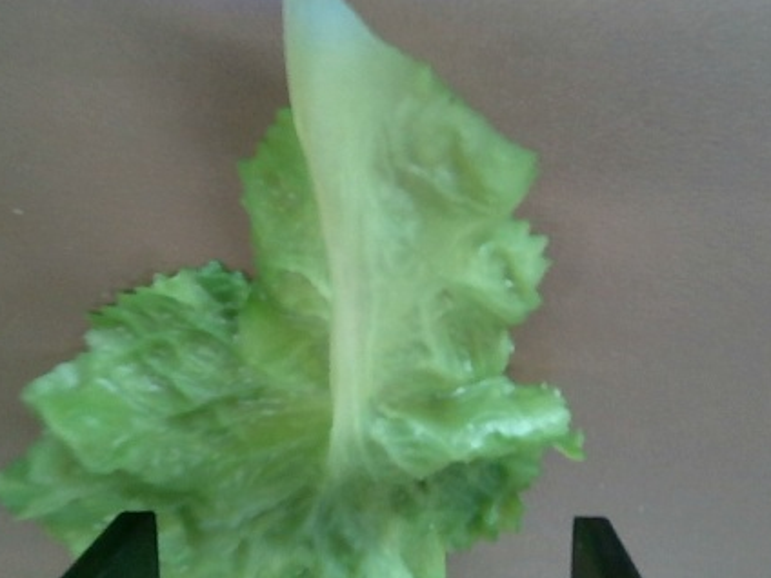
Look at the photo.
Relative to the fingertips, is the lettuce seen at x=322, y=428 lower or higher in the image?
Higher.
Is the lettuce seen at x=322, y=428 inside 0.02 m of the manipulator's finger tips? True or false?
False.
